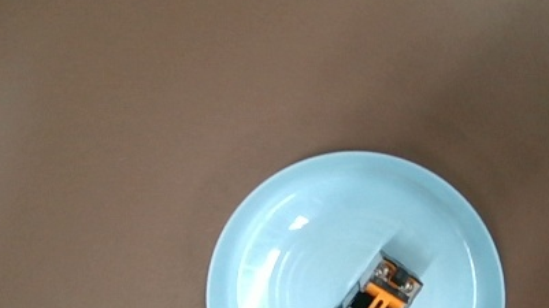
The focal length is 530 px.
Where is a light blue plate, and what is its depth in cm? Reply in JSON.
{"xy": [303, 238], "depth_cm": 33.9}
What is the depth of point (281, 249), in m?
0.34
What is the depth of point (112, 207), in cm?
35.0
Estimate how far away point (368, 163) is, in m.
0.33
